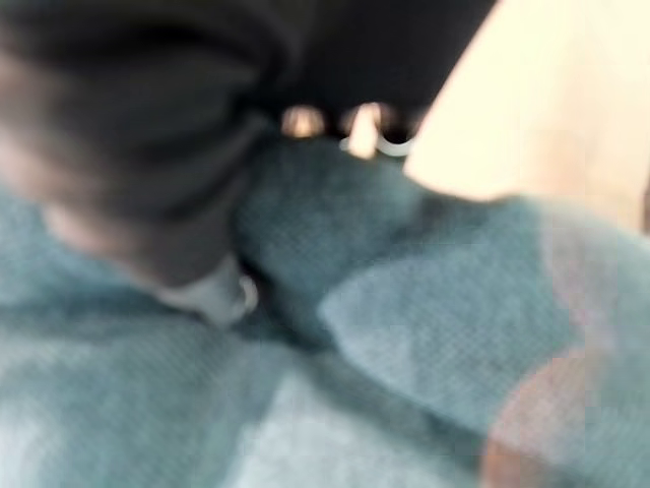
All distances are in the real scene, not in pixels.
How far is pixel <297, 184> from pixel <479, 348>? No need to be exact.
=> Best guess: 2 inches.
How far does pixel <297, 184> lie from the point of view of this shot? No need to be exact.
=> Its depth is about 3 inches.
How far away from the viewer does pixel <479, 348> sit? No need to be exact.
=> Around 3 inches.
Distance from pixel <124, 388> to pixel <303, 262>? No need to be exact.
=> It's about 2 inches.
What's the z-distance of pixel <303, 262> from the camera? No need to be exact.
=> Roughly 3 inches from the viewpoint.
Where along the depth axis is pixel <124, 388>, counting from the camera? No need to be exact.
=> Roughly 3 inches from the viewpoint.
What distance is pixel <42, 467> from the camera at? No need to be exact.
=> Looks like 3 inches.
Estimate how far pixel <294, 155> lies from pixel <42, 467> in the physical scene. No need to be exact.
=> Roughly 4 inches.
